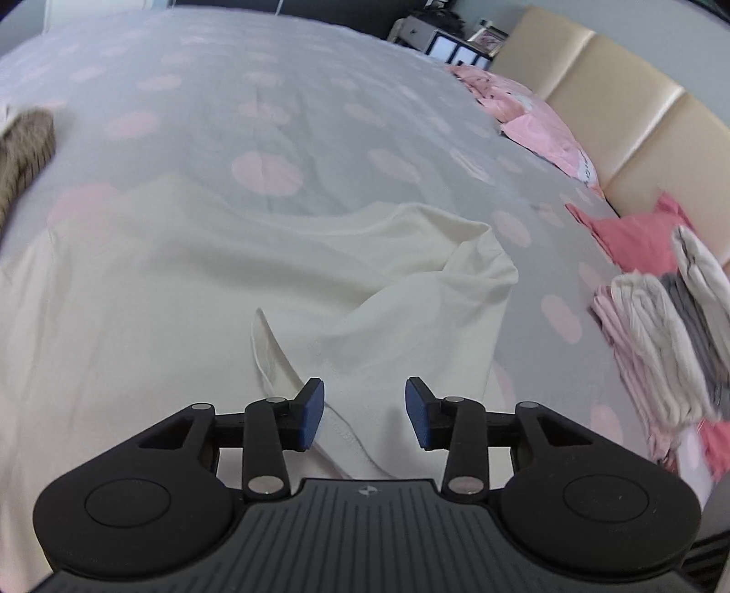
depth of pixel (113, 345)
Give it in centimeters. 16.0 cm
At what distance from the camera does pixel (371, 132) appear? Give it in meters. 0.445 m
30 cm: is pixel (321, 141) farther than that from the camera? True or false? true
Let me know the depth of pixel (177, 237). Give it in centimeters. 22.2 cm
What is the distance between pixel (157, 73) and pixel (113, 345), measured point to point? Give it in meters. 0.476 m
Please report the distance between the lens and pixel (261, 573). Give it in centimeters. 3.8 cm
